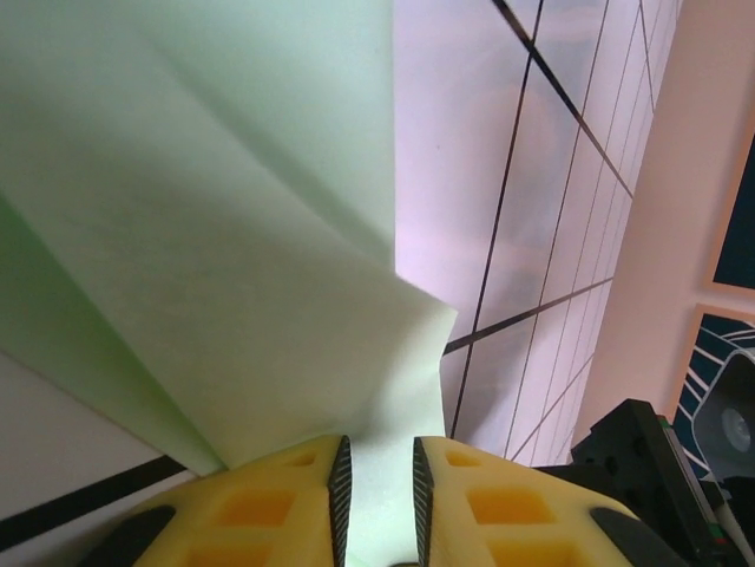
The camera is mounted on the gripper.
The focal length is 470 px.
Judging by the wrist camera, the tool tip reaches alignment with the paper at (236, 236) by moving up.
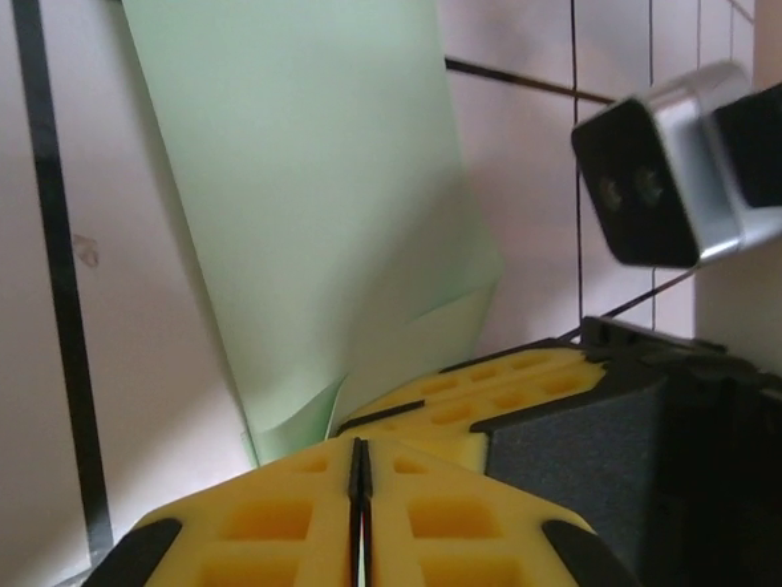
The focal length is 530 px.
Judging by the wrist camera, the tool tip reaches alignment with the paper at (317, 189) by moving up.
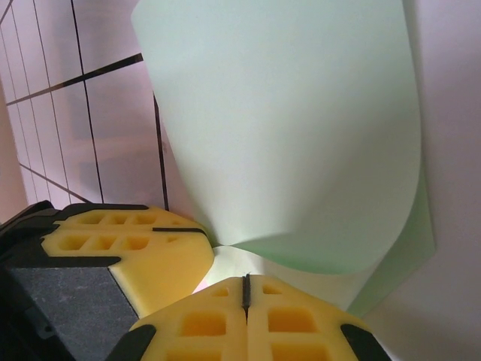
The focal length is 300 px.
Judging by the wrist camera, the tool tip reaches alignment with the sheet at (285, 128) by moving up.
